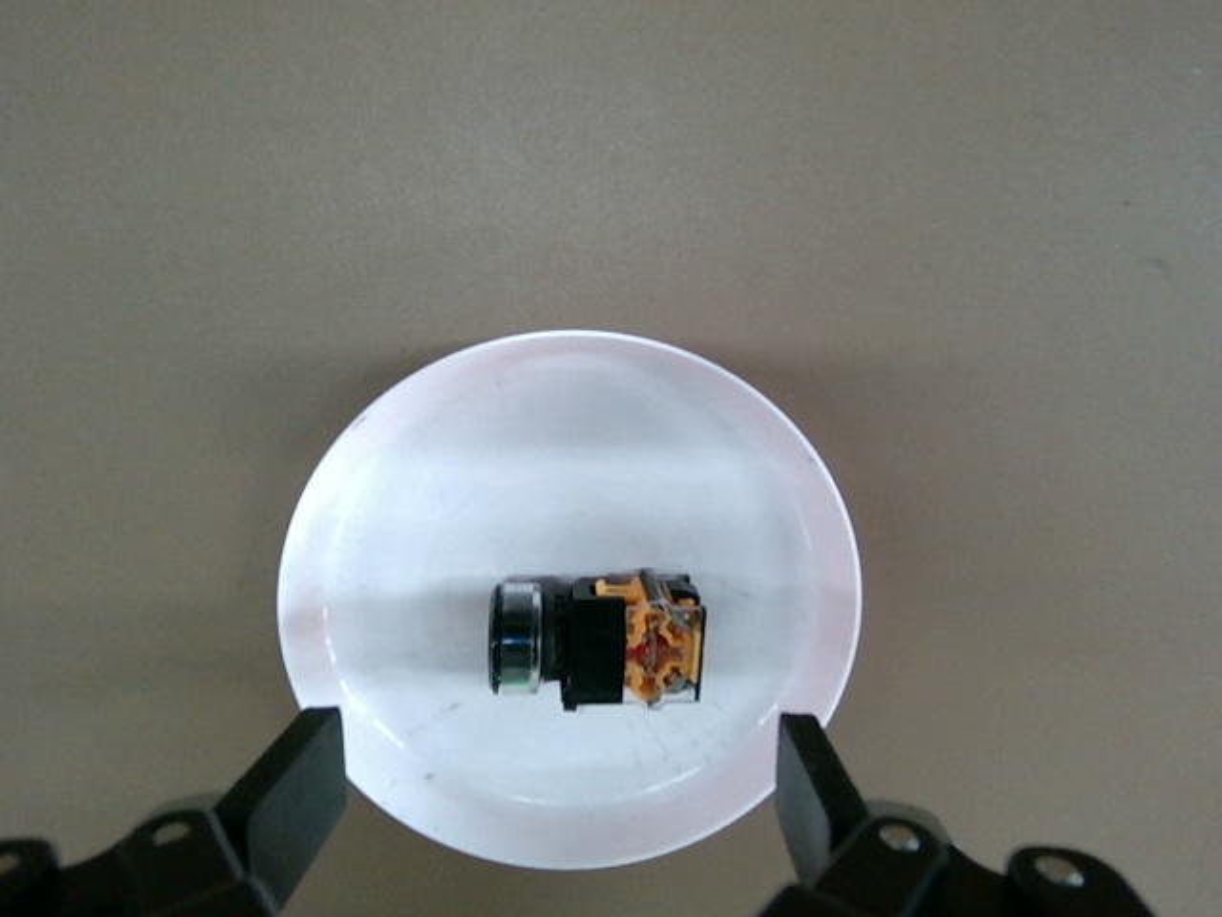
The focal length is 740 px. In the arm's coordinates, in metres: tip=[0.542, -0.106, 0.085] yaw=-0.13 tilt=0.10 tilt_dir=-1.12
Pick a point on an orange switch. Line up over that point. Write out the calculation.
Orange switch: at (600, 639)
Where the gripper would land: (566, 614)
Gap right in the image ≈ 0.011 m
Gap up in the image ≈ -0.007 m
Image right, in the arm's axes = (cos(yaw), sin(yaw)) = (cos(-0.13), sin(-0.13)) = (0.992, -0.130)
Image up, in the arm's axes = (-sin(yaw), cos(yaw)) = (0.130, 0.992)
Move = gap right × image right + gap up × image up = 0.011 × (0.992, -0.130) + (-0.007) × (0.130, 0.992) = (0.010, -0.008) m
New position = tip + move = (0.542, -0.106) + (0.010, -0.008) = (0.552, -0.114) m
Distance to move = √(0.010² + (-0.008)²) = 0.013 m
Lined up before moving (within 0.02 m)? 0.013 < 0.02, so yes
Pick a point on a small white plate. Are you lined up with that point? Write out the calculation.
Small white plate: at (382, 480)
Where the gripper would land: (566, 614)
Gap right in the image ≈ -0.058 m
Gap up in the image ≈ 0.039 m
Image right, in the arm's axes = (cos(yaw), sin(yaw)) = (cos(-0.13), sin(-0.13)) = (0.992, -0.130)
Image up, in the arm's axes = (-sin(yaw), cos(yaw)) = (0.130, 0.992)
Move = gap right × image right + gap up × image up = -0.058 × (0.992, -0.130) + 0.039 × (0.130, 0.992) = (-0.052, 0.046) m
New position = tip + move = (0.542, -0.106) + (-0.052, 0.046) = (0.490, -0.060) m
Distance to move = √((-0.052)² + 0.046²) = 0.069 m
Lined up (within 0.02 m)? 0.069 ≥ 0.02, so no
